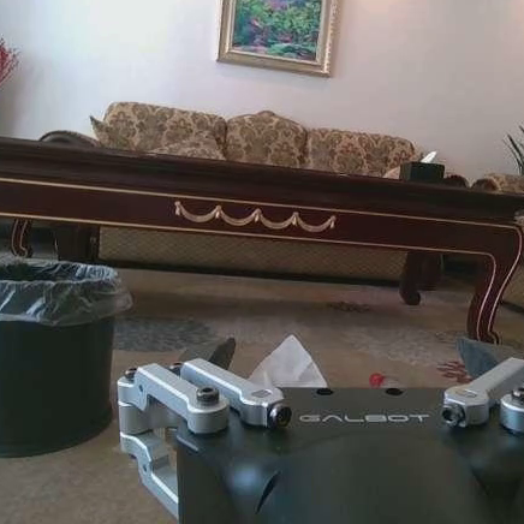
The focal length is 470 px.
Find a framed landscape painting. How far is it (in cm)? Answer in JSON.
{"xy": [278, 18], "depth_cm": 332.5}
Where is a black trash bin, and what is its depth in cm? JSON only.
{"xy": [35, 319], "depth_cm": 67.7}
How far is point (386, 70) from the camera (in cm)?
349.1
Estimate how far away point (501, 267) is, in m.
1.493
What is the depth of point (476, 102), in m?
3.626
